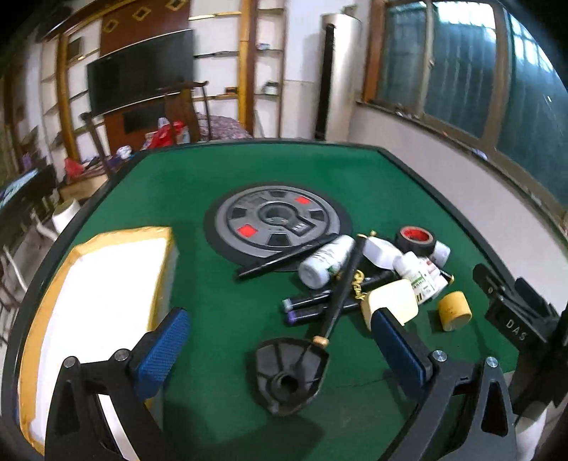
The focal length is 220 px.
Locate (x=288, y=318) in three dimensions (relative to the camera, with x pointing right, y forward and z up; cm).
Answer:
(0.6, 19.8, -7.1)

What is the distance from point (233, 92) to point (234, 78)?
15.2 centimetres

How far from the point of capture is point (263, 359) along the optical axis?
156mm

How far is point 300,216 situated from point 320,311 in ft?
0.563

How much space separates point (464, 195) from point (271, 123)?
184.7cm

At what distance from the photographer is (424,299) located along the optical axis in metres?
0.193

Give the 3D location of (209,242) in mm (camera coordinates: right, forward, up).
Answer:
(-96, 281, 3)

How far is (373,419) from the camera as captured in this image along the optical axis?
0.422 feet

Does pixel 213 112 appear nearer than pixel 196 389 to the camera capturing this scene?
No

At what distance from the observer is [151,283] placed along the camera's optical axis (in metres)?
0.201

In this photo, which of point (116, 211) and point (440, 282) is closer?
point (440, 282)

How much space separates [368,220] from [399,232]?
9.1 cm

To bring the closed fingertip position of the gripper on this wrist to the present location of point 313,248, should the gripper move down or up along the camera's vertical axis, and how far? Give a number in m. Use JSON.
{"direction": "up", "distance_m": 0.030}

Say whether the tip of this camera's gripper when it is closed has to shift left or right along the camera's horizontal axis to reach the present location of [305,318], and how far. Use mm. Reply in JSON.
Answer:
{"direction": "right", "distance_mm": 23}

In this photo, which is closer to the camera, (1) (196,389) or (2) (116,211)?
(1) (196,389)

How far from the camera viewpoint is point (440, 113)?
997 millimetres

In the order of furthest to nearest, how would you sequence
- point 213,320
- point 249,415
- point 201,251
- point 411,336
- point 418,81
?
1. point 418,81
2. point 201,251
3. point 213,320
4. point 249,415
5. point 411,336

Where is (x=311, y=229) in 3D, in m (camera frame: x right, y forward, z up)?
(0.043, 0.311, 0.021)

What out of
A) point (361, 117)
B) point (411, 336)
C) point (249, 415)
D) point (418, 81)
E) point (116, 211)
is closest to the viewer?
point (411, 336)

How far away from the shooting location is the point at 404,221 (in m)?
0.350

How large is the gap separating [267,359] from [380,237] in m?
0.245

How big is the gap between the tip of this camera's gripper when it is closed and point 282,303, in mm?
93

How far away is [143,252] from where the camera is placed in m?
0.222

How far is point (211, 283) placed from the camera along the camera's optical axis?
23.3 centimetres

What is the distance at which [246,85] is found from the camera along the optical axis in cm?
163.0

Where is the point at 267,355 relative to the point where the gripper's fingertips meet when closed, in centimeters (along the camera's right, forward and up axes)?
(-1.1, 2.8, -5.4)

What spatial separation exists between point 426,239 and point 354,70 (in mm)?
1940
